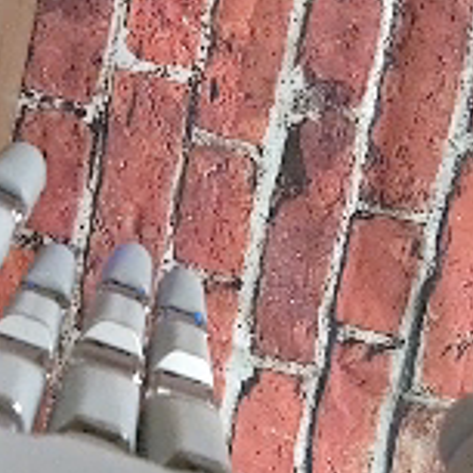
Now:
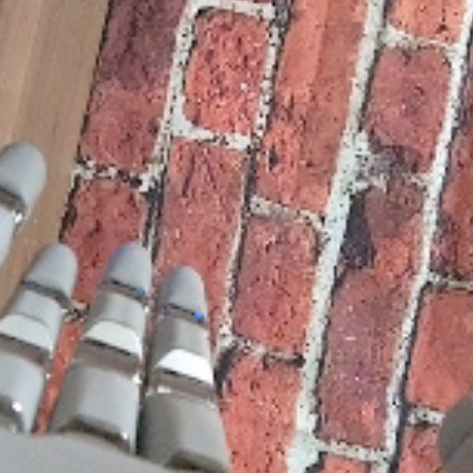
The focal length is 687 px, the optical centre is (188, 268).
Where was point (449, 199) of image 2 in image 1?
[378, 132]
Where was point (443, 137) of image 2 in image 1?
[374, 72]
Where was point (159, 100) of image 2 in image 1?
[102, 32]
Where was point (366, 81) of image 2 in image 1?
[303, 16]
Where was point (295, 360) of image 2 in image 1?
[233, 283]
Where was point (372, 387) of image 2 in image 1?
[304, 308]
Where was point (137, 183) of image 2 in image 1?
[82, 114]
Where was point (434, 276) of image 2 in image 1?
[363, 205]
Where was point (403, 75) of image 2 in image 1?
[337, 11]
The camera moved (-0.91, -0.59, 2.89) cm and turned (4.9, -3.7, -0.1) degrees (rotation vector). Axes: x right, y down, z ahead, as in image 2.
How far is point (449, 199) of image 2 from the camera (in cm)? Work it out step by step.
Match in image 1: (378, 132)
Lens distortion: small, but non-square pixels can throw off triangulation
Depth ~ 52.3 cm
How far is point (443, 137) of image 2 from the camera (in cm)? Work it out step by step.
Match in image 1: (374, 72)
Lens distortion: small, but non-square pixels can throw off triangulation
Depth ~ 52.5 cm
